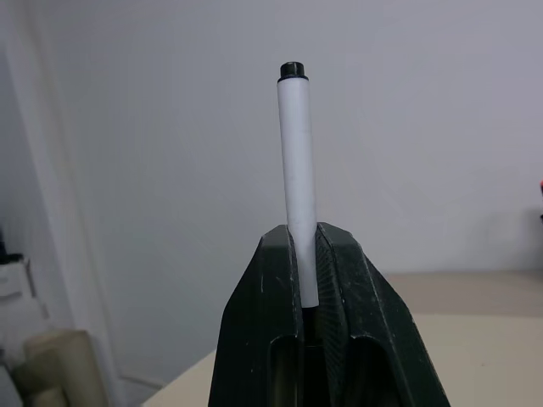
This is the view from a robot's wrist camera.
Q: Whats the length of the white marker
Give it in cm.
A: approx. 6.7 cm
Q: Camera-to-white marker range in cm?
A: approx. 8.9 cm
